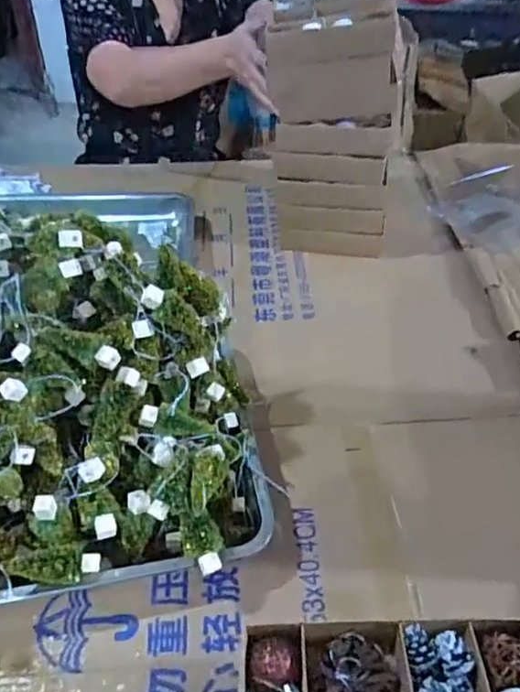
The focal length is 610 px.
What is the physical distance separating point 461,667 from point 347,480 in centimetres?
26.4

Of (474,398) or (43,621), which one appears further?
(474,398)

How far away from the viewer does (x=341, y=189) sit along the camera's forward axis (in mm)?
919

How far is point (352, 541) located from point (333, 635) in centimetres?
17.7

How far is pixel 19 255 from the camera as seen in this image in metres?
0.634

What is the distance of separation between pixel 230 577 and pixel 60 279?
0.325 m

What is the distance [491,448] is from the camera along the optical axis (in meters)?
0.674

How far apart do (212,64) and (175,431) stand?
0.718 m

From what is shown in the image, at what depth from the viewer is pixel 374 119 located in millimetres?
872

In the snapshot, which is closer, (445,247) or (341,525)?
(341,525)

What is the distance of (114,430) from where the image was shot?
1.835 feet

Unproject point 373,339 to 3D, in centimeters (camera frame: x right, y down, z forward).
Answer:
(16.1, -0.9, 85.5)

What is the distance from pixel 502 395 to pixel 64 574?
541mm

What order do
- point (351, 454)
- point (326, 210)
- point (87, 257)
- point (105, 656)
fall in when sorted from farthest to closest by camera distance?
point (326, 210) > point (351, 454) > point (87, 257) > point (105, 656)

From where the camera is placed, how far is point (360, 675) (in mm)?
416

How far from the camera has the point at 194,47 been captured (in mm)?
1027

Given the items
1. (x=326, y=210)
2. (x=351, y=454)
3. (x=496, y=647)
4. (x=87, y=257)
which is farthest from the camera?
(x=326, y=210)

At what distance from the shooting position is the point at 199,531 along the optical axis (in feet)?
1.737

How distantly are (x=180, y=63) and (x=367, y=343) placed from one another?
1.916 feet

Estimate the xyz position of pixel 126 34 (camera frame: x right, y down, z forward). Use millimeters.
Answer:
(-245, -573, 1143)

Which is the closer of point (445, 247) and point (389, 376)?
point (389, 376)

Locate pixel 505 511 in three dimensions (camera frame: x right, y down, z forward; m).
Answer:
(0.259, 0.174, 0.630)

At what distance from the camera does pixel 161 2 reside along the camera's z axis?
1.185 meters
